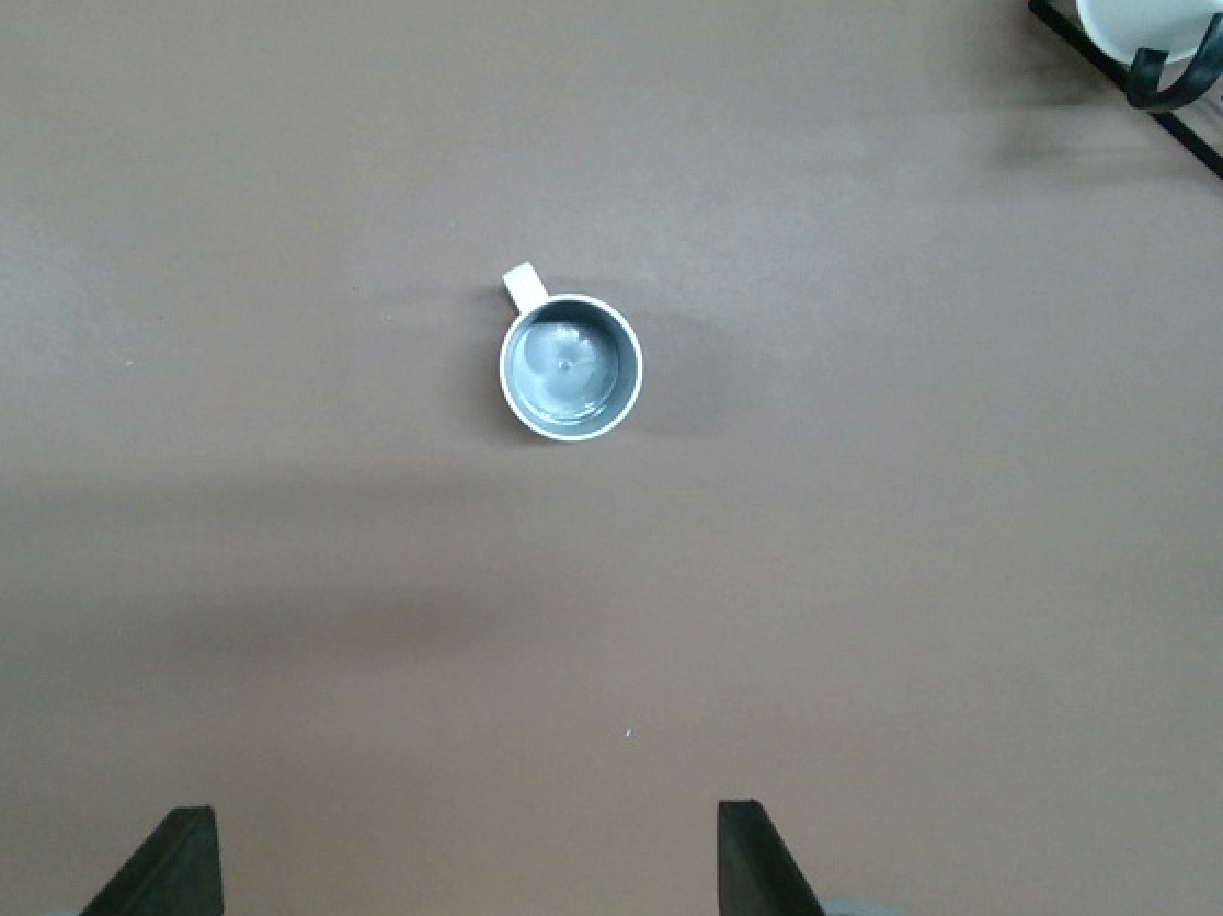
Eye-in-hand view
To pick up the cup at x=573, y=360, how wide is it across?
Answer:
8.8 cm
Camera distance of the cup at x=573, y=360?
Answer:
56.2 cm
